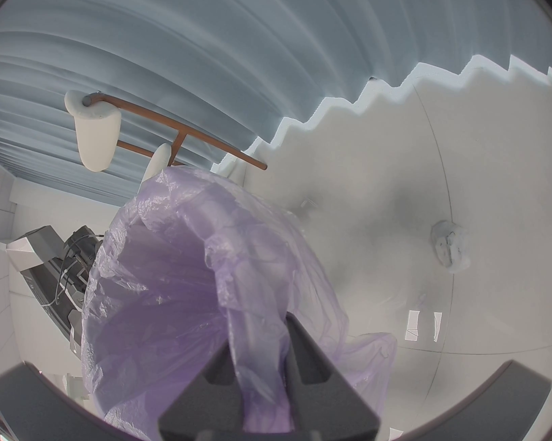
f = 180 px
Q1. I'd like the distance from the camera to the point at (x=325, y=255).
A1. 0.490 m

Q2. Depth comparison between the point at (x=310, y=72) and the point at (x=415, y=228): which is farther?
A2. The point at (x=310, y=72)

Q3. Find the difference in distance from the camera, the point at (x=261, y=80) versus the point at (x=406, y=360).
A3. 0.210 m

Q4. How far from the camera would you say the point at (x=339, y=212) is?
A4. 0.490 m

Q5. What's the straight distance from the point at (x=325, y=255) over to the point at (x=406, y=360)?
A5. 0.344 m

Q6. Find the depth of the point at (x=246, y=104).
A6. 0.607 m

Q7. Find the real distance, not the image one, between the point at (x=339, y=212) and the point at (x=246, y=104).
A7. 0.531 m

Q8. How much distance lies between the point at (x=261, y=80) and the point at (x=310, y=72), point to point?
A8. 0.176 m

